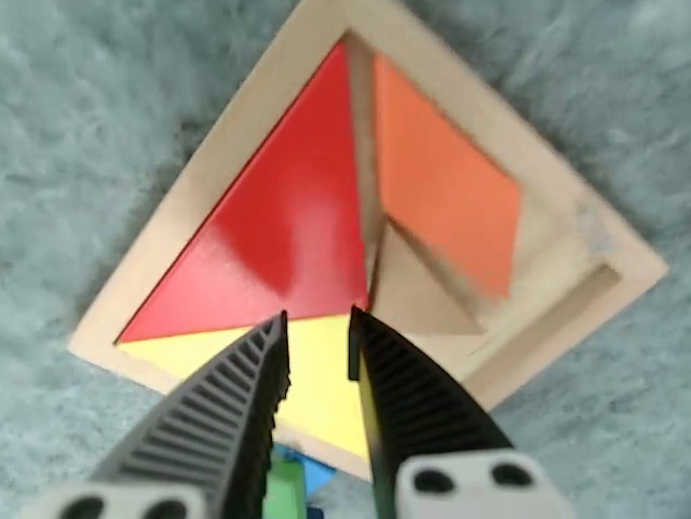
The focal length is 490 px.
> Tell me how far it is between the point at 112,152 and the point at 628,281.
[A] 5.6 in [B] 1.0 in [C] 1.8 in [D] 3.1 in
A
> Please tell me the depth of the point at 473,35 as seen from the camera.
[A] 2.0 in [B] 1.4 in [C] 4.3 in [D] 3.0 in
C
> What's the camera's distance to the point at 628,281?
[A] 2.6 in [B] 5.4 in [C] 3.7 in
B
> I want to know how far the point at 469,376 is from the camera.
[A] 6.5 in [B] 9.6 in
A
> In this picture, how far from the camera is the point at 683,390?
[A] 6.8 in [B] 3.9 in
A
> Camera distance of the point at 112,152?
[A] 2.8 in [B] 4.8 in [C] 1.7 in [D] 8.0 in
B
